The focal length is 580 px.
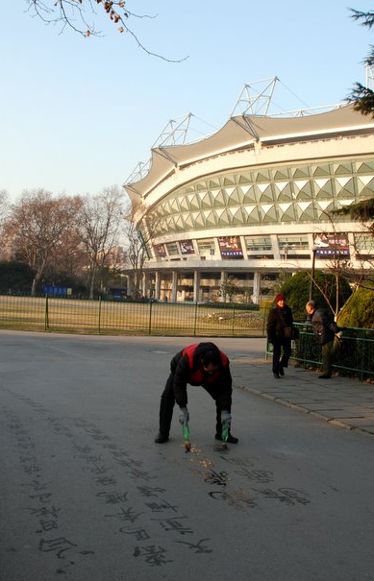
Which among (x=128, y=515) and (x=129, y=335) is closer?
(x=128, y=515)

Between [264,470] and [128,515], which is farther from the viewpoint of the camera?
[264,470]

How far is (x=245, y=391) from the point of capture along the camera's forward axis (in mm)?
11068

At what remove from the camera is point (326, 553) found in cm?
372

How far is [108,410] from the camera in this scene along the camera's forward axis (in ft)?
27.0

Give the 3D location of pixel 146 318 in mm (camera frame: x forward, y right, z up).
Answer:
(28907, -1999, -1380)

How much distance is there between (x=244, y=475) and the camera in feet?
17.5

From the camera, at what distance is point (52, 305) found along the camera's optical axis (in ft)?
88.1

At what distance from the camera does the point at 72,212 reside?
75770mm

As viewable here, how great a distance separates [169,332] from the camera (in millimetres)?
27390

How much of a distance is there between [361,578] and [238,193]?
78110 mm

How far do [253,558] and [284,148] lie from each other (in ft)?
234

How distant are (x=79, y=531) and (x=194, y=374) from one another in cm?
230

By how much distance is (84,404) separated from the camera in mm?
8586

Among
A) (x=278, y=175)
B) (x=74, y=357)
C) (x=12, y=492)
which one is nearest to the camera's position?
(x=12, y=492)

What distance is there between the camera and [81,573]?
3339 millimetres

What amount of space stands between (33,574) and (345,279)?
16.9 metres

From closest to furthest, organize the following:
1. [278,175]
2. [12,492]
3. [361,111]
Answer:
[12,492], [361,111], [278,175]

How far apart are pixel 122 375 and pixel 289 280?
8.72m

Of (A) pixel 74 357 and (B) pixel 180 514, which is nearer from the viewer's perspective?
(B) pixel 180 514

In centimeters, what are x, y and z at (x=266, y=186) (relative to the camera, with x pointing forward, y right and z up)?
(7613, 1040, 1354)

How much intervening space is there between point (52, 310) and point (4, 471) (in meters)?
22.3

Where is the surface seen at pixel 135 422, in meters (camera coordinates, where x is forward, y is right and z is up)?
(7.55, -0.67, -1.70)
